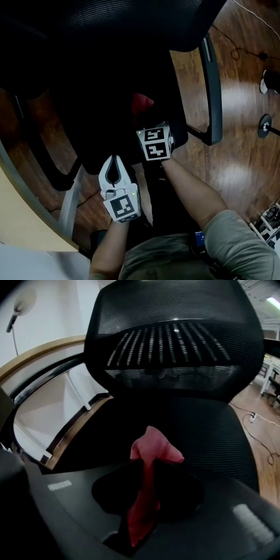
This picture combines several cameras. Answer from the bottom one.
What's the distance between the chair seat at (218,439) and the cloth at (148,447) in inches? roughly 6.0 in
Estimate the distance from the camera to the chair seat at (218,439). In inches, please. roughly 5.0 in
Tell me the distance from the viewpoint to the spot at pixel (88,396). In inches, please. roughly 52.3 in
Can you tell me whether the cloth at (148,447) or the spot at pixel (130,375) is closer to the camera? the cloth at (148,447)
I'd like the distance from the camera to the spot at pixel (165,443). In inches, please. roughly 4.8 in
